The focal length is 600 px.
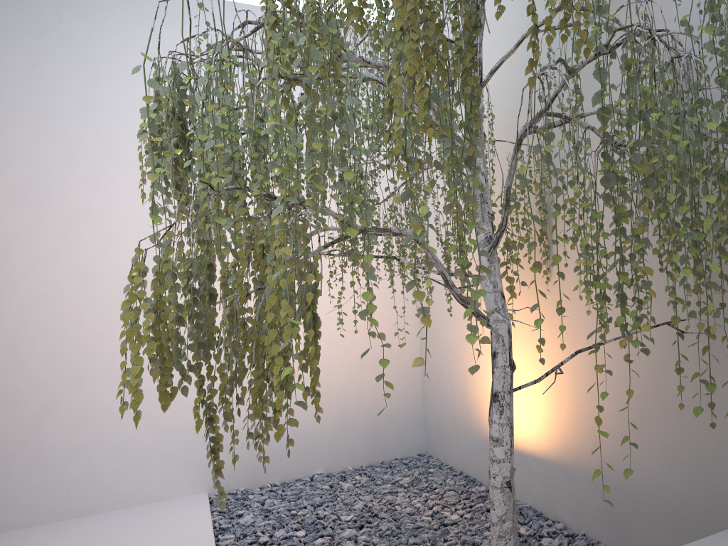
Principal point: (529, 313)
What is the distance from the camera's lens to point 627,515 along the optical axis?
249cm

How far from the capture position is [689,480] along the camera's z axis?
7.12ft

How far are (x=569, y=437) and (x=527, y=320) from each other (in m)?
0.66

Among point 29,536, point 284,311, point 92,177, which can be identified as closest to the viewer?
point 284,311

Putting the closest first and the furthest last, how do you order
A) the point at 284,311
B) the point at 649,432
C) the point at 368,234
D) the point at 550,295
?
1. the point at 284,311
2. the point at 368,234
3. the point at 649,432
4. the point at 550,295

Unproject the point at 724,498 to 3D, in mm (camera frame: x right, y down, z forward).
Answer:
(665, 626, 2029)

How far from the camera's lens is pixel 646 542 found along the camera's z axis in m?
2.39

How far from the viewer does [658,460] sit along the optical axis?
231 cm

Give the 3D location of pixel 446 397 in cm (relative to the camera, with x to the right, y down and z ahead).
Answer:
(-59, 58, 417)

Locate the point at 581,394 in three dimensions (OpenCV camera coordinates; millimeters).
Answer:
(231, 370, 2736)

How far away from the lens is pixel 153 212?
1315 millimetres

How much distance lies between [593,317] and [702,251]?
83cm

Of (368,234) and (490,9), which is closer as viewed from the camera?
(368,234)

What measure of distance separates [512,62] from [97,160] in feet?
8.43

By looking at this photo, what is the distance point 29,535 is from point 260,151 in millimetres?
2956

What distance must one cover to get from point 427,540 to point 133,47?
11.4 ft

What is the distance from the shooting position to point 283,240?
133 cm

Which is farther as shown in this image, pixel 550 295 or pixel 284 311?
pixel 550 295

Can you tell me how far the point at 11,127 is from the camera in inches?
133

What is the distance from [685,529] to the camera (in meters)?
2.20

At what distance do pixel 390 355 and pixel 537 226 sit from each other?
1965 mm

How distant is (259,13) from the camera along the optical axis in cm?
404

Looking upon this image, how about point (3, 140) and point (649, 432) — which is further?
point (3, 140)
